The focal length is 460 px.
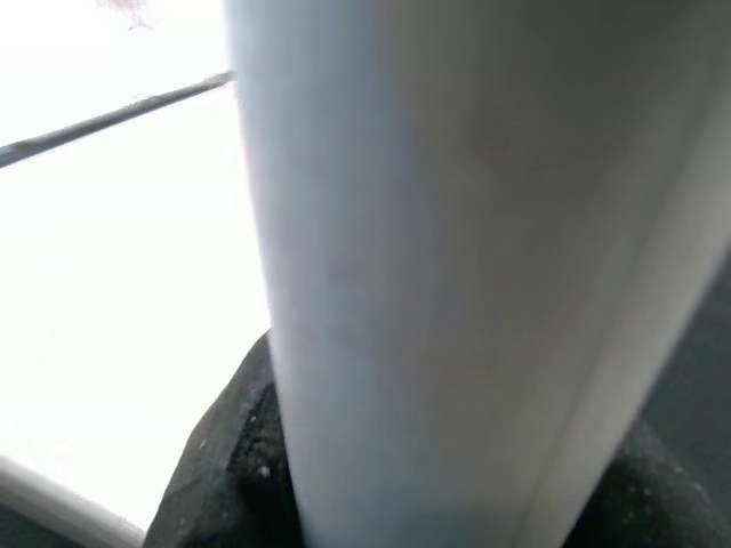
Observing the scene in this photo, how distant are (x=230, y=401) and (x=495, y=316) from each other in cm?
3.6

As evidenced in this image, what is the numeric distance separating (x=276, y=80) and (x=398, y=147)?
0.046 ft

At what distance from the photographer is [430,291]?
0.049 metres

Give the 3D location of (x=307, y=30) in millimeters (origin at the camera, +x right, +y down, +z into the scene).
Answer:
(-5, -22, 42)

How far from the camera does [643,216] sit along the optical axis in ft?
0.154

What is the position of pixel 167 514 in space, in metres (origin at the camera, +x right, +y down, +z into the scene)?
(-0.023, 0.028, 0.053)

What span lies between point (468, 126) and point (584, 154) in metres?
0.011

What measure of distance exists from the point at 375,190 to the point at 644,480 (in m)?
0.052

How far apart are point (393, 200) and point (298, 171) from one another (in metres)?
0.011

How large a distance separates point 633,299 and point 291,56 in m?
0.046

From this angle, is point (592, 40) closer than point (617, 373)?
Yes

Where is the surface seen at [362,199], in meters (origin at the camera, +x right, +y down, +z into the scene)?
(0.000, -0.007, 0.047)

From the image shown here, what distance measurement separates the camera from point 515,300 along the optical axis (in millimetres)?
49

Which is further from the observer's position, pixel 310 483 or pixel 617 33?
pixel 310 483

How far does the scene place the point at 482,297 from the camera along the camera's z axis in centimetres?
4.9

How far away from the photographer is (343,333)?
54 mm

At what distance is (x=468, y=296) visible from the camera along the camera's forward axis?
0.049m

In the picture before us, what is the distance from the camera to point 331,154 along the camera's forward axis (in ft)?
0.152

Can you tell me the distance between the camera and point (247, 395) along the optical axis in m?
0.062

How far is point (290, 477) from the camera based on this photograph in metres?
0.060
